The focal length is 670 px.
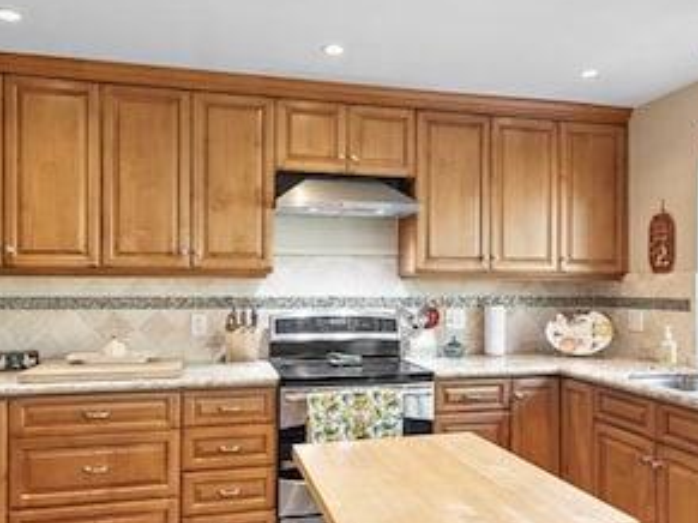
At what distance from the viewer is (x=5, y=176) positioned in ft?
10.5

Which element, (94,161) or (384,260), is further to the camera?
(384,260)

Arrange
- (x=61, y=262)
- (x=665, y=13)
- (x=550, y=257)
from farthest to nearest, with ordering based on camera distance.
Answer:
1. (x=550, y=257)
2. (x=61, y=262)
3. (x=665, y=13)

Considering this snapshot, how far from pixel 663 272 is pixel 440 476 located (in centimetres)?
253

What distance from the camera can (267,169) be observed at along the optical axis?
137 inches

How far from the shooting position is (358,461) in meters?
1.79

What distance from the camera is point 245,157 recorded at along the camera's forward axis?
3.47 m

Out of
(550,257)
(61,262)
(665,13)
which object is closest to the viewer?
(665,13)

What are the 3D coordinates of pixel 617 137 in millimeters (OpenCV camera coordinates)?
(1614, -733, 3961)

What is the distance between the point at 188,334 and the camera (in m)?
3.66

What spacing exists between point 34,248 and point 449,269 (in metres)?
2.09

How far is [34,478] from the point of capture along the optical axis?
2.87 m

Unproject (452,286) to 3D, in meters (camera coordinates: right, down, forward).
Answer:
(0.63, 0.16, 4.04)

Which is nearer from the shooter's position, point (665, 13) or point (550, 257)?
point (665, 13)

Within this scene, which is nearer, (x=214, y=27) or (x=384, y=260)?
(x=214, y=27)

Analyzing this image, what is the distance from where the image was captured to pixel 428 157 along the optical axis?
3.70 meters

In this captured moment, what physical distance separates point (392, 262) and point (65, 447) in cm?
196

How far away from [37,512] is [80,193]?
1.44 m

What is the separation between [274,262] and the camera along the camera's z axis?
372 cm

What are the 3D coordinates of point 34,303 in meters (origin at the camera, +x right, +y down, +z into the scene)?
(-1.59, 0.22, 3.50)

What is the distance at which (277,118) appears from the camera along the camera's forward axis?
351cm

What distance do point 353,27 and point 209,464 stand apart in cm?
200

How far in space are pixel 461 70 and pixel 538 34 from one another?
1.89 feet
